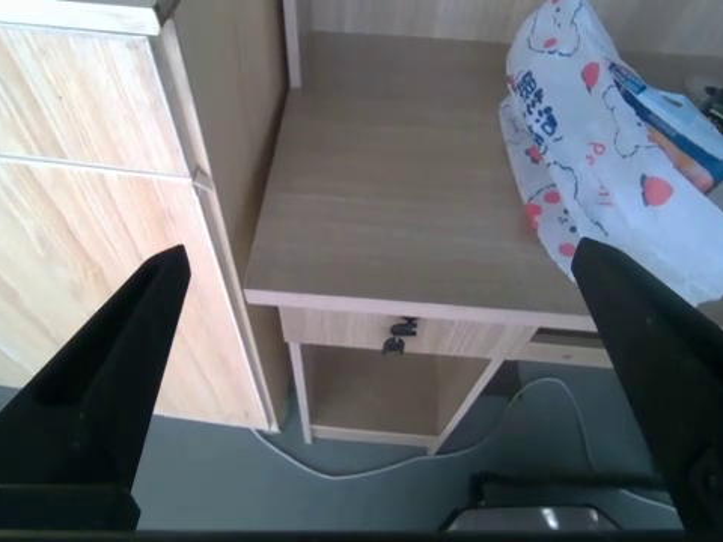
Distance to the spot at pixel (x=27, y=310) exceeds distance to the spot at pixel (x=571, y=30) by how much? 15.2cm, approximately.
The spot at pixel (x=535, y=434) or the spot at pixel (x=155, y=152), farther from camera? The spot at pixel (x=535, y=434) is the farther one.
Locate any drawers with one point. (x=2, y=179)
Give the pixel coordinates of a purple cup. This photo doesn't show any purple cup.
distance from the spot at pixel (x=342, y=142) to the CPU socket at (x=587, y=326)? I can't spot any CPU socket.
